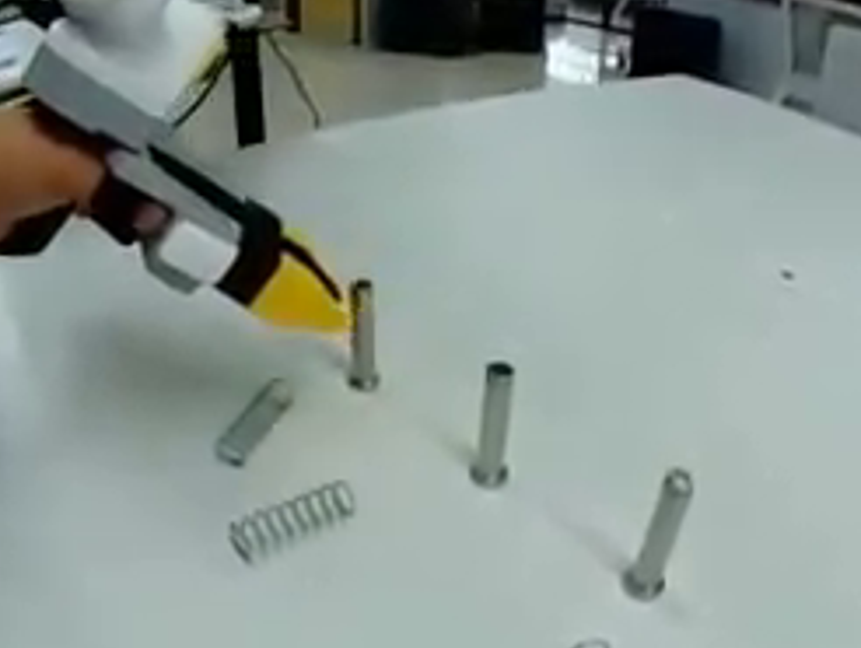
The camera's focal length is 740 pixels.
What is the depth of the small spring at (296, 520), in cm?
31.7
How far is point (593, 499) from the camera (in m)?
0.317
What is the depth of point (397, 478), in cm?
33.0
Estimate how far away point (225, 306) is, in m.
0.454
